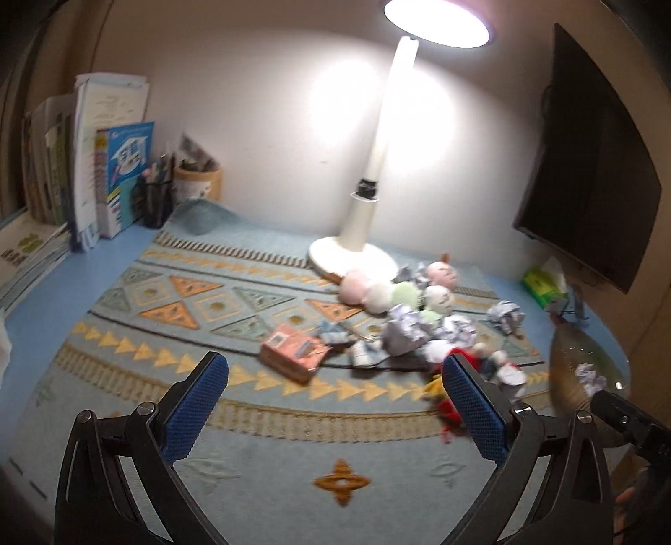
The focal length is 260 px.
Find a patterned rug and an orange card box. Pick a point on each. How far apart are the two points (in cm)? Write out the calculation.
Patterned rug: pixel (215, 282), depth ≈ 32.8 cm
Orange card box: pixel (289, 351), depth ≈ 23.9 cm
Gap across the image ≈ 13.6 cm
Depth gap = 32.8 - 23.9 = 8.9 cm
Straight-line distance = sqrt(gap across the image^2 + depth gap^2) = sqrt(13.6^2 + 8.9^2) = 16.3 cm
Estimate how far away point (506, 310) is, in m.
0.36
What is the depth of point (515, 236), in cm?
53.4
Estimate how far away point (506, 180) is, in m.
0.46
